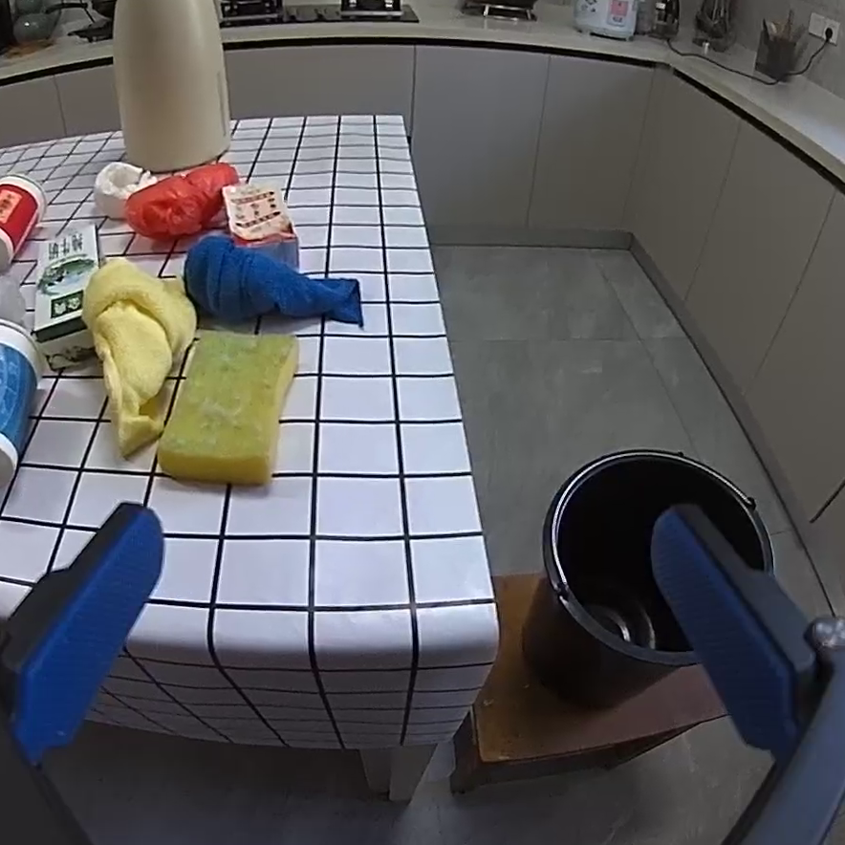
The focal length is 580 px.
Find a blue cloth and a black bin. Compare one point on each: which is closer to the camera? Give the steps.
Blue cloth: at (229, 281), depth: about 36.7 cm
Black bin: at (601, 635), depth: about 40.6 cm
Compare the depths: 36.7 < 40.6
Closer to the camera: blue cloth
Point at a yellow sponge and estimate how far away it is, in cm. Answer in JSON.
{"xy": [225, 423], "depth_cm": 29.0}
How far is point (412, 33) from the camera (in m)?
1.608
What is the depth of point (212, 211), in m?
0.477
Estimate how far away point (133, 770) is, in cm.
75.5
